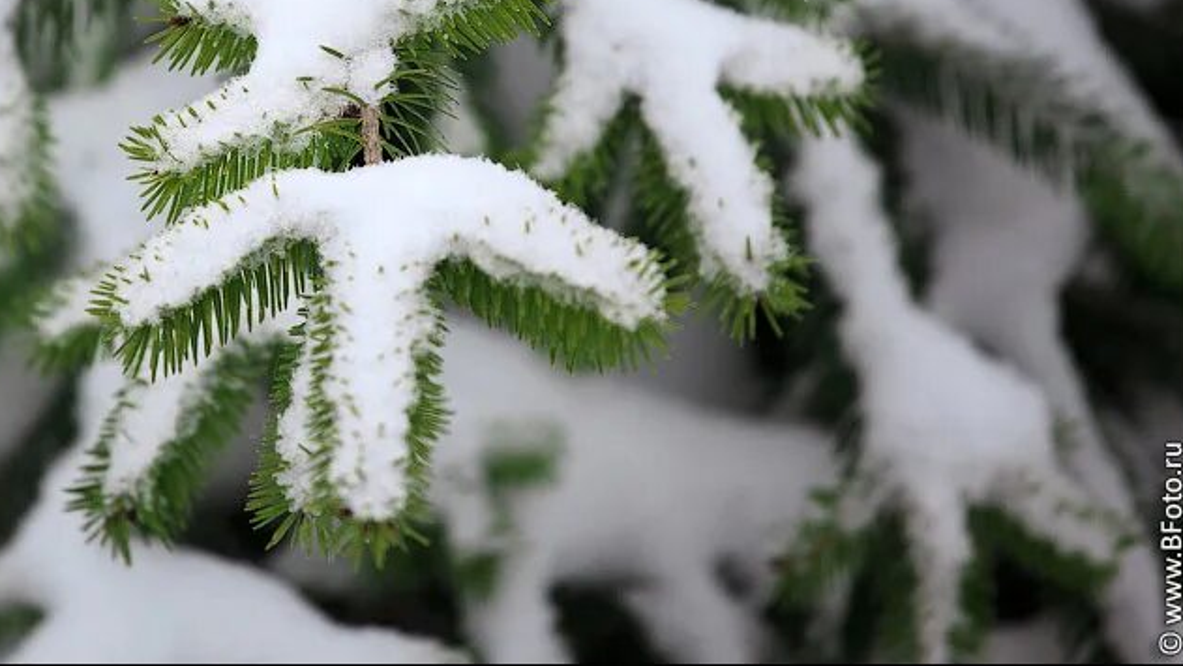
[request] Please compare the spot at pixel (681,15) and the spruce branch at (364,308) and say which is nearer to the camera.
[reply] The spruce branch at (364,308) is the nearer one.
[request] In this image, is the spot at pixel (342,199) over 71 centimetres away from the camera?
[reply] No
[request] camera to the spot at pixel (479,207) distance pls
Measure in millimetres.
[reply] Roughly 409 millimetres.
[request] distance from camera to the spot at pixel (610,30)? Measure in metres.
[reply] Approximately 0.534 metres.
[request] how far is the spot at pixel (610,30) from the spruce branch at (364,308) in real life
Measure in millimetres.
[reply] It's about 172 millimetres.
